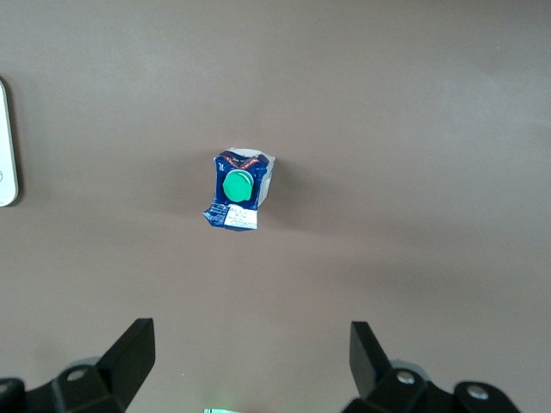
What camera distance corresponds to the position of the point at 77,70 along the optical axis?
52.0cm

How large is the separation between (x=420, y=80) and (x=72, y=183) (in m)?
0.591

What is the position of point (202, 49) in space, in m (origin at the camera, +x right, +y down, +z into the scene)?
(-0.115, -0.243, 0.508)

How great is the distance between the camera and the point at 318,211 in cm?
56.1

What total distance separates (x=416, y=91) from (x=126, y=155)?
47.6cm

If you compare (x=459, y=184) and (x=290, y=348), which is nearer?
(x=459, y=184)

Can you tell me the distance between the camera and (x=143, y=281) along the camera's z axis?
0.599m

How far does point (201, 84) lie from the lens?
52.0 centimetres

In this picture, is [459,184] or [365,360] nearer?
[365,360]

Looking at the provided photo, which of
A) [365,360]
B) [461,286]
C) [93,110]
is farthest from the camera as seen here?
[461,286]

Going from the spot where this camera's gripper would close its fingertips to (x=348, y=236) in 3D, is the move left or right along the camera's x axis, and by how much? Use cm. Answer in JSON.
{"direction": "right", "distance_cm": 13.1}

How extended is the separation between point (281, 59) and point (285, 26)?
4.8 centimetres

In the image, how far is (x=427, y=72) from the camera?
50.7 centimetres

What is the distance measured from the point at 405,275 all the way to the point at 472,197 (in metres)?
0.171

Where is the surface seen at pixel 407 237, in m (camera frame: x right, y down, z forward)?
(0.222, 0.051, 0.568)

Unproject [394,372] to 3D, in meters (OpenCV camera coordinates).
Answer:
(0.038, 0.054, 0.109)

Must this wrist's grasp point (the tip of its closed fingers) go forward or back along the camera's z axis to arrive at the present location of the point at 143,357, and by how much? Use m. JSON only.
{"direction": "back", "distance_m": 0.025}

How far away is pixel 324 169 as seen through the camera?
1.788 ft

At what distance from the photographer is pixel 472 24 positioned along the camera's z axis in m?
0.491

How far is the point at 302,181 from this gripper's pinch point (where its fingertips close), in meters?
0.403

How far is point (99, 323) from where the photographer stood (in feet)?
2.037

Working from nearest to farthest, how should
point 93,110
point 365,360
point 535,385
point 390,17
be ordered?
point 365,360
point 390,17
point 93,110
point 535,385

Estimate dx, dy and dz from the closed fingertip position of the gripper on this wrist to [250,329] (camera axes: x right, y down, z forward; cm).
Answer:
(-3.9, 16.5, 45.1)

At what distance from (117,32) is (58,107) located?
15.5cm

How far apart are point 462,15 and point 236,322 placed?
62.0 cm

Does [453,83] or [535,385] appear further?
[535,385]

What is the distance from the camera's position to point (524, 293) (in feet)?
1.920
